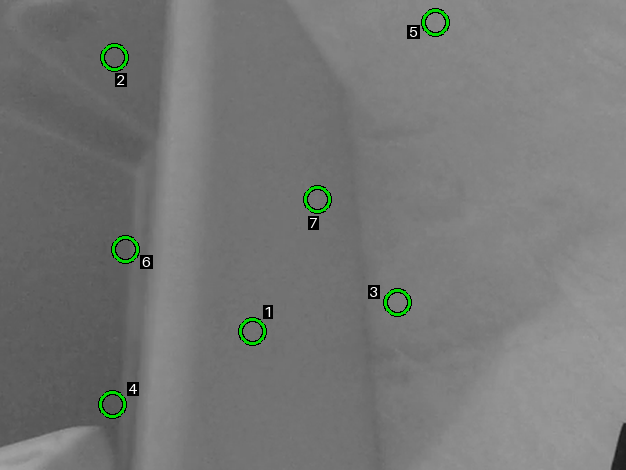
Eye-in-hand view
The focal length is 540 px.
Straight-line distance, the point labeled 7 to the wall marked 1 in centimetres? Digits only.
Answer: 11.0
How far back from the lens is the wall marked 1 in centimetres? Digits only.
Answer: 19.6
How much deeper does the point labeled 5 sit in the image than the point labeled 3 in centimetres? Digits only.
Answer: 5.5
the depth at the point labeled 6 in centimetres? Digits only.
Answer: 40.6
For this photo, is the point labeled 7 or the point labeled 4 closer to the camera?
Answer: point labeled 7
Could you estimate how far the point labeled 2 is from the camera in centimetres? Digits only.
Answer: 35.4
